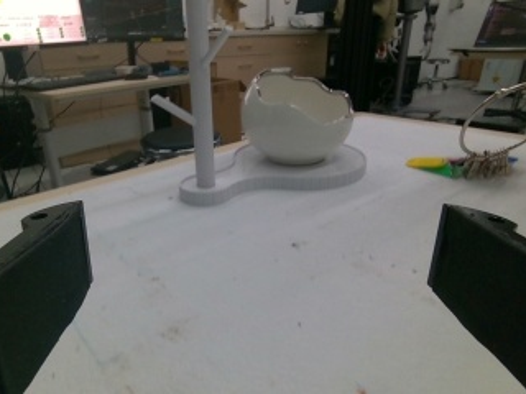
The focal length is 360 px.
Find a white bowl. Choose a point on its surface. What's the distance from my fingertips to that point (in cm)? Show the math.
Where the fingertips would meet: at (254, 220), depth ≈ 11.4 cm
White bowl: at (296, 112), depth ≈ 38.5 cm
Forward = object depth - fingertip depth = 38.5 - 11.4 = 27.1 cm
Right of the fingertips ≈ 6.9 cm
Down from the fingertips ≈ -9.9 cm
Distance = √(forward² + right² + down²) = √(27.1² + 6.9² + (-9.9)²) = 29.7 cm
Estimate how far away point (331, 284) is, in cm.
25.0
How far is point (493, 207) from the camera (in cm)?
34.5
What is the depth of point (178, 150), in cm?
128.7
